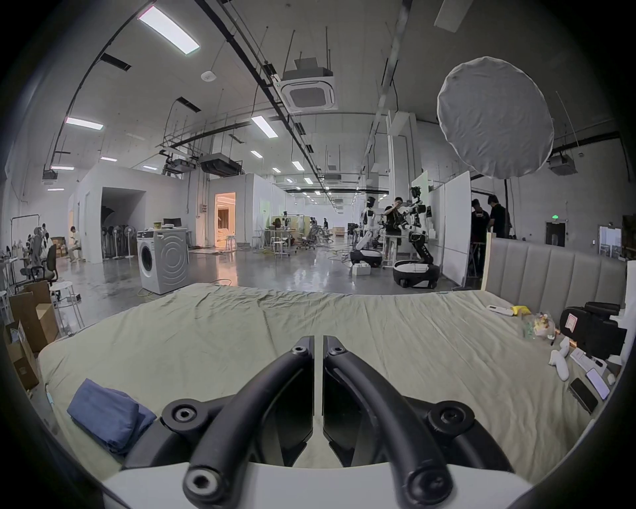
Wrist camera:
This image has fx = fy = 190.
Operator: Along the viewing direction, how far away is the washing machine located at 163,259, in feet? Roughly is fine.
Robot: 6
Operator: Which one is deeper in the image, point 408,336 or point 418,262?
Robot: point 418,262
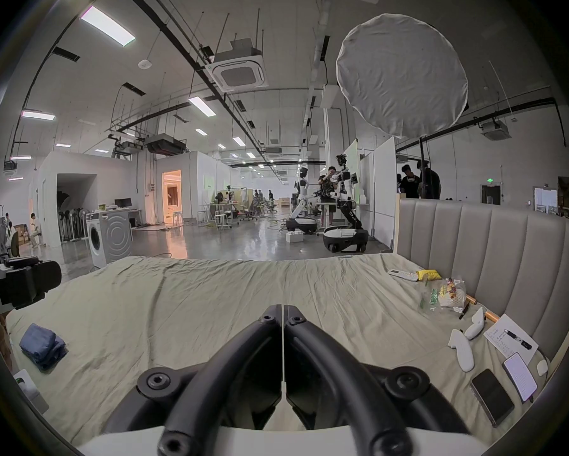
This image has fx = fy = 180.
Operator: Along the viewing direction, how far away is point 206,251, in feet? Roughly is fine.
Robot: 11
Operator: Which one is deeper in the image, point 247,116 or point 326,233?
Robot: point 247,116
